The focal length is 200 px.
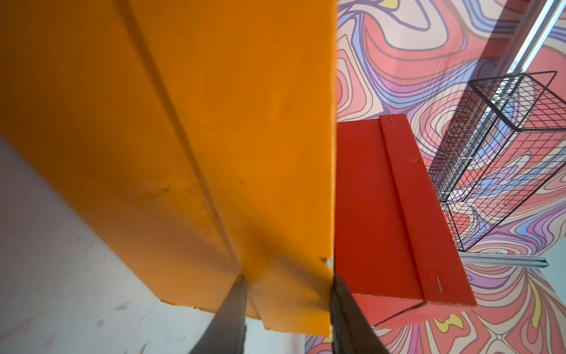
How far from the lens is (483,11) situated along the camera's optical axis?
33.7 cm

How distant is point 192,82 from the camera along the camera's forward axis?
0.142 ft

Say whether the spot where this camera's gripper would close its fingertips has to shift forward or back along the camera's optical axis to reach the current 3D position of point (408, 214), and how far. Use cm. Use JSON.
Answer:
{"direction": "forward", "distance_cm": 12.7}

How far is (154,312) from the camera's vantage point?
0.437 feet

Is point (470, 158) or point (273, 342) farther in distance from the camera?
point (470, 158)

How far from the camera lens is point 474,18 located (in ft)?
1.128

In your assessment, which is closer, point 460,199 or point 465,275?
point 465,275

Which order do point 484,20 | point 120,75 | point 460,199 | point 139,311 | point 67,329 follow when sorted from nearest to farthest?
point 120,75, point 67,329, point 139,311, point 484,20, point 460,199

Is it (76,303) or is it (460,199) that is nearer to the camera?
(76,303)

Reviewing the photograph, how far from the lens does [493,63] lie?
0.384 m

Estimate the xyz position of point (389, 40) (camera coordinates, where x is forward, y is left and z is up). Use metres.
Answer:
(0.381, -0.204, 0.241)

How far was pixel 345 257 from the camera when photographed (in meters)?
0.214

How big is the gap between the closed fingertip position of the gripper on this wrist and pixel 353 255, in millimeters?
143

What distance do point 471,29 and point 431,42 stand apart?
61mm

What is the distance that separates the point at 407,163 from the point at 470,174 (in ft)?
1.462

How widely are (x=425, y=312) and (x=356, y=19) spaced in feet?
1.418

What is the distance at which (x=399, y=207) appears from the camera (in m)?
0.232

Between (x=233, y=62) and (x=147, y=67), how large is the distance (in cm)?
2.0

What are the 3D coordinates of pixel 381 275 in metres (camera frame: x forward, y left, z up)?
(0.197, -0.097, -0.094)

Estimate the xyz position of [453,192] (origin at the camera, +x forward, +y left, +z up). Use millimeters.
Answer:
(579, -498, -49)

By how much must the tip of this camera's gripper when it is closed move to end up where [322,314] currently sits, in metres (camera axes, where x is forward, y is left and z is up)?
(0.006, -0.020, -0.017)

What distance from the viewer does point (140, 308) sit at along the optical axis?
0.403 ft

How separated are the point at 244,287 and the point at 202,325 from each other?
0.429 ft

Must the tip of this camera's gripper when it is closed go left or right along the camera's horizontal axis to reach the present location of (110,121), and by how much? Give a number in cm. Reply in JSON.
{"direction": "left", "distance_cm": 4.7}

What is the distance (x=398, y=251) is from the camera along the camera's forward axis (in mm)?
206

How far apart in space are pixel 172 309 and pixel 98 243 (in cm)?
7.7

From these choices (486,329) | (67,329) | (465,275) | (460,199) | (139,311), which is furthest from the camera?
(486,329)
